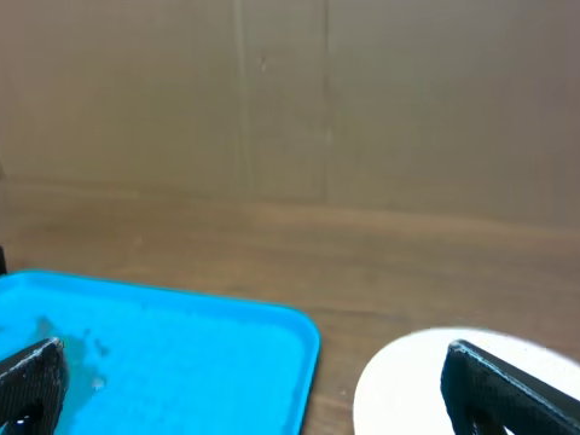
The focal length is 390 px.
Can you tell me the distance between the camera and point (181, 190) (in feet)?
2.47

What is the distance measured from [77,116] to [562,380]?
2.779 feet

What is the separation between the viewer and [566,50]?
487 millimetres

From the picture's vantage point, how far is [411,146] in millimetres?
590

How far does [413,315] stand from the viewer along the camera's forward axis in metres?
0.40

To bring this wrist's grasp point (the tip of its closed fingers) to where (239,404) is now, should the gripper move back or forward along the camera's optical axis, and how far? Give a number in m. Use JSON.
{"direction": "forward", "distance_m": 0.214}

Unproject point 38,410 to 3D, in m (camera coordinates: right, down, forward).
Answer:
(-0.054, 0.041, 0.079)

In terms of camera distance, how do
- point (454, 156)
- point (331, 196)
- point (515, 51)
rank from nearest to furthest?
point (515, 51), point (454, 156), point (331, 196)

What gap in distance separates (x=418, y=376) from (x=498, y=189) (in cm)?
37.2

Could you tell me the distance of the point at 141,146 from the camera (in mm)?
742

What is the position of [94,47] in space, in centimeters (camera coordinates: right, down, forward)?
(-36.0, -31.4, 68.8)

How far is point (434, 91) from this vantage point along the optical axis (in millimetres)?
550

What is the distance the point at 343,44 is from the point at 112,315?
46.8 cm

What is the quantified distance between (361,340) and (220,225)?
0.31 m

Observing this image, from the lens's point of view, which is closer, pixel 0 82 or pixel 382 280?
pixel 382 280

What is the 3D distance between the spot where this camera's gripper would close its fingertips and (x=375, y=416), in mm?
202

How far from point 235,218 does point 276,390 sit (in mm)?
354

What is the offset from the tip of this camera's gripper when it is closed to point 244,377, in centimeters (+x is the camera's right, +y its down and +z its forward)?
(-3.0, 10.2, 23.8)

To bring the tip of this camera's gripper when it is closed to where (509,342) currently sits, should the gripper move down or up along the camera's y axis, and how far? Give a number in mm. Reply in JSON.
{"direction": "down", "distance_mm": 59}

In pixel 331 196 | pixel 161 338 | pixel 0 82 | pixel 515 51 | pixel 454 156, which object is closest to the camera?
pixel 161 338

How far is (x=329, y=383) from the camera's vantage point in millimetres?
328

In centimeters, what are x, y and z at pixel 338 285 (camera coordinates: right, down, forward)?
(5.5, 7.8, 45.5)

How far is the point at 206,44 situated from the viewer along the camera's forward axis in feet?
2.04

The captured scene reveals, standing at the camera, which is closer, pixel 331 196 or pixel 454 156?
pixel 454 156

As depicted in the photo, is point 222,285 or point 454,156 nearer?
point 222,285

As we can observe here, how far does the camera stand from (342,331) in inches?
15.14

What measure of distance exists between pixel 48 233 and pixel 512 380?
69.3 centimetres
